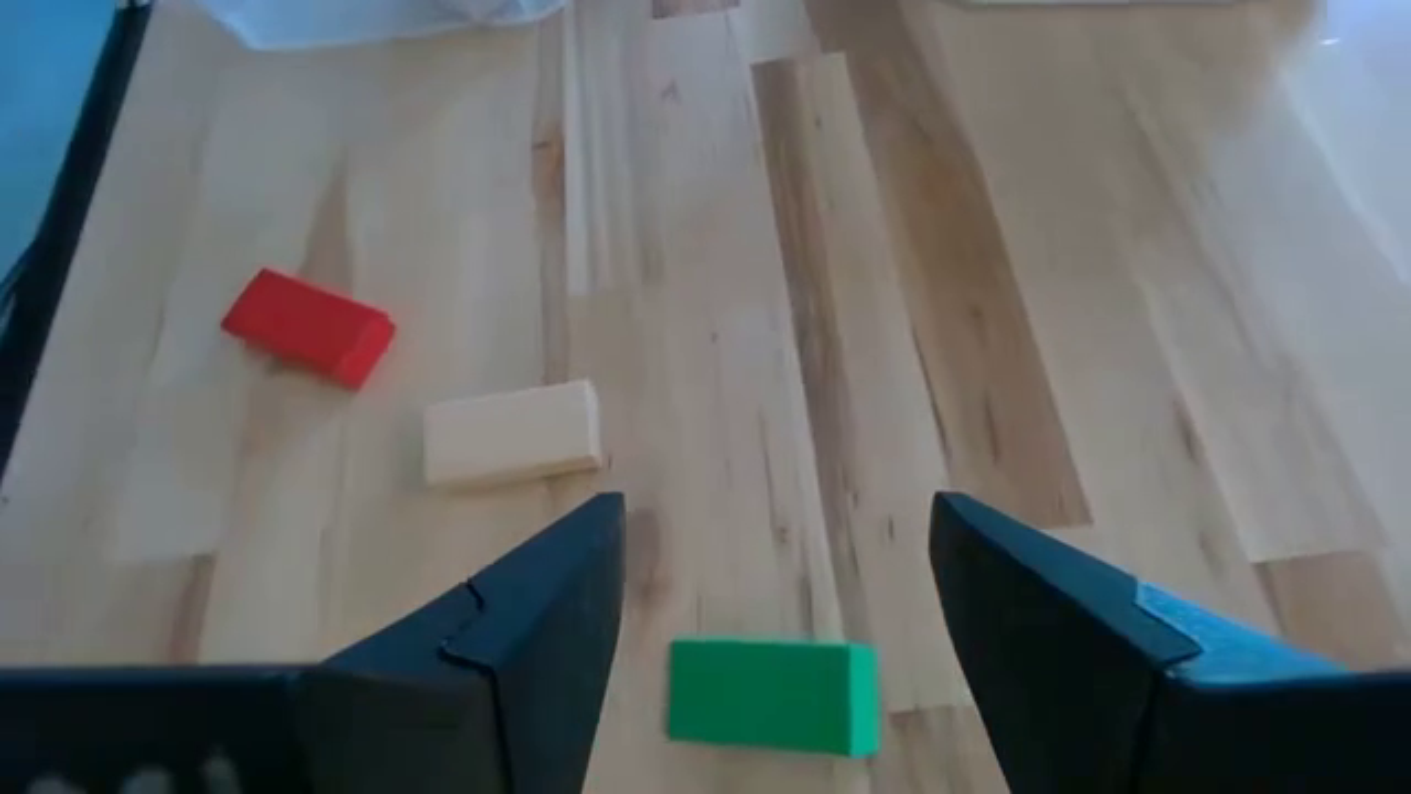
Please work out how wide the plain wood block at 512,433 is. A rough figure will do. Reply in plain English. The real width of the plain wood block at 512,433 is roughly 3 centimetres.
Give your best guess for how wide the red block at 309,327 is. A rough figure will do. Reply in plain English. The width of the red block at 309,327 is 3 centimetres.
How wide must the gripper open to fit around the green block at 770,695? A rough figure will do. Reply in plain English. The span of the green block at 770,695 from edge to edge is 3 centimetres.
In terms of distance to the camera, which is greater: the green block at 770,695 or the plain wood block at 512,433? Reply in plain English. Of the green block at 770,695 and the plain wood block at 512,433, the more distant from the viewpoint is the plain wood block.
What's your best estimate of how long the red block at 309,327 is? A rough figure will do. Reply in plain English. The maximum extent of the red block at 309,327 is roughly 7 centimetres.
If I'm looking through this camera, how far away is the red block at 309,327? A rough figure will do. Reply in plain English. Seen from the camera, the red block at 309,327 lies at a depth of 28 centimetres.
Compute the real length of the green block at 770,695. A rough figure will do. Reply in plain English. In the real world, the longest dimension of the green block at 770,695 is about 6 centimetres.
